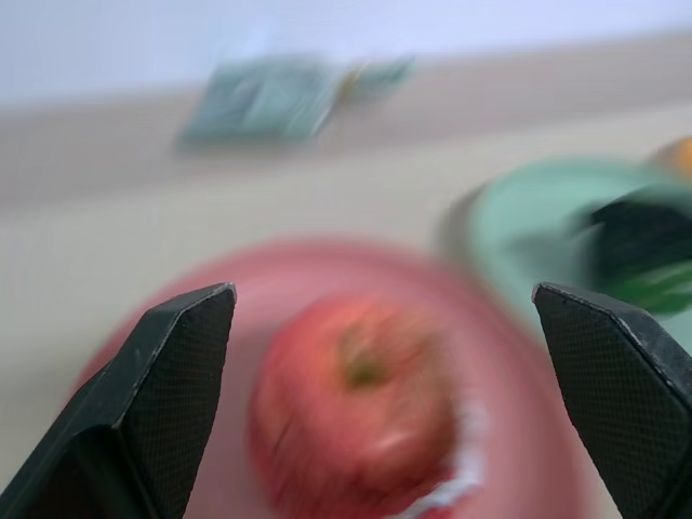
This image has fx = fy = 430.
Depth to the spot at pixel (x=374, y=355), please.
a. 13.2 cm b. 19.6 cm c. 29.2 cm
a
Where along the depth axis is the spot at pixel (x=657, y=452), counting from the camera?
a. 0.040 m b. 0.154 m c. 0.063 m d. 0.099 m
c
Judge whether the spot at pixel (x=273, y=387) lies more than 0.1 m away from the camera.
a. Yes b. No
a
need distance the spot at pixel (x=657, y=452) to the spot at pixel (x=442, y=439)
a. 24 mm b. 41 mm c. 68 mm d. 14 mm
c
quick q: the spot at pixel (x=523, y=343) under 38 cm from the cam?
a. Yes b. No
a
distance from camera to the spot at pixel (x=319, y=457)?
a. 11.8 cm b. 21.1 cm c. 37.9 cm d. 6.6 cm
a
